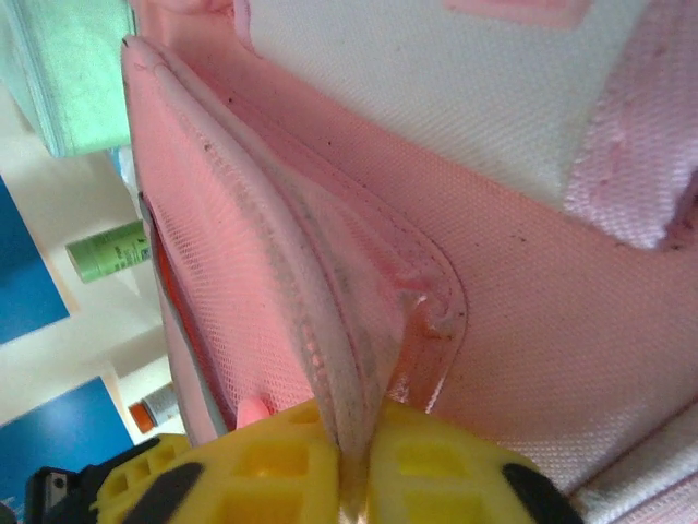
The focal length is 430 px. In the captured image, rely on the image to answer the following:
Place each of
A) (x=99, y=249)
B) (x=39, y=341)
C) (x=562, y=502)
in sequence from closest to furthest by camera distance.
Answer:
(x=562, y=502), (x=99, y=249), (x=39, y=341)

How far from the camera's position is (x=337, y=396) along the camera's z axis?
0.072 metres

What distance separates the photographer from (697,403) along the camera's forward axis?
7.3 centimetres

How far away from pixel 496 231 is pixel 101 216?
0.692 m

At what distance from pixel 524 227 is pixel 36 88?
1.371 ft

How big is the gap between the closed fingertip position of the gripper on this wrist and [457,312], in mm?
33

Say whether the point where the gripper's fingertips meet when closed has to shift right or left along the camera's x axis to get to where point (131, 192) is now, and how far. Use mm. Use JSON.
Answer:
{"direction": "left", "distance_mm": 281}

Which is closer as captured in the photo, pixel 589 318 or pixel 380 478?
pixel 380 478

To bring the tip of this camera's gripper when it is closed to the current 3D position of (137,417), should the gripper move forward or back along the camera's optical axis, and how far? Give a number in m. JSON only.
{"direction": "forward", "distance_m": 0.589}

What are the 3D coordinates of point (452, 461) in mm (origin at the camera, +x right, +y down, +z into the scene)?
(17, 32, 69)

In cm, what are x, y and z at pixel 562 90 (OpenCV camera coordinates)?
(3.7, -2.9, 7.2)

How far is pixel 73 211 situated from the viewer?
622 mm

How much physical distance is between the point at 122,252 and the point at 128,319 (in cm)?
27.9

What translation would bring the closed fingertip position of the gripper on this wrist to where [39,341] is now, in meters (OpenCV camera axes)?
(-0.465, 0.088, 0.547)

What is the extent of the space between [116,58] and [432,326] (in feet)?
1.328

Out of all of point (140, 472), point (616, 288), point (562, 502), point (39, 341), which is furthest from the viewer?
point (39, 341)

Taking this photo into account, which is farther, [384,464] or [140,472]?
[140,472]

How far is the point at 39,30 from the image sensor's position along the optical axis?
1.072 feet

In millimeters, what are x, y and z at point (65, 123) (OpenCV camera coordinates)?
(-255, -124, 385)

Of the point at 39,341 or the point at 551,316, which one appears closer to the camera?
the point at 551,316

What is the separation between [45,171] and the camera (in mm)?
583

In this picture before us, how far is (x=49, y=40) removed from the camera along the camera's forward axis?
1.098 ft

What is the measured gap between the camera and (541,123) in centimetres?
7.5

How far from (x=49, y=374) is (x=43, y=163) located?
329mm

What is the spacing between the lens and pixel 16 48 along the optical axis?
334mm

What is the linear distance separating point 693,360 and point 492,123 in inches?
2.16

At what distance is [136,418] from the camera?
0.684 m
